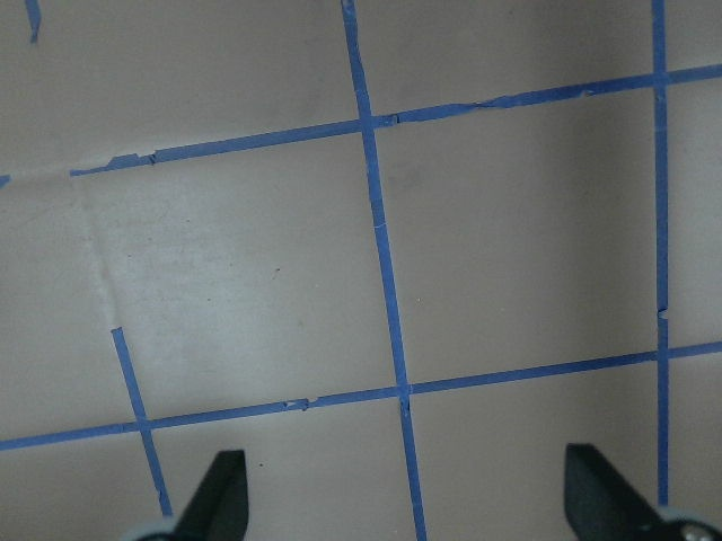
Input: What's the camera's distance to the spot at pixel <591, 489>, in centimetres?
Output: Roughly 12.7 centimetres.
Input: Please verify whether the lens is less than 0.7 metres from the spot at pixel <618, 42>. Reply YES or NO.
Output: YES.
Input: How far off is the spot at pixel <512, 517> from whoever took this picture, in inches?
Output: Roughly 20.5 inches.
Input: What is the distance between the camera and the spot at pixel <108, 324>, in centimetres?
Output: Roughly 47.1 centimetres.
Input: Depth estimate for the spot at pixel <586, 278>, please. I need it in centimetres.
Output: Roughly 46.0 centimetres.
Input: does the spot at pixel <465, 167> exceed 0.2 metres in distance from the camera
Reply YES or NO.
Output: YES.
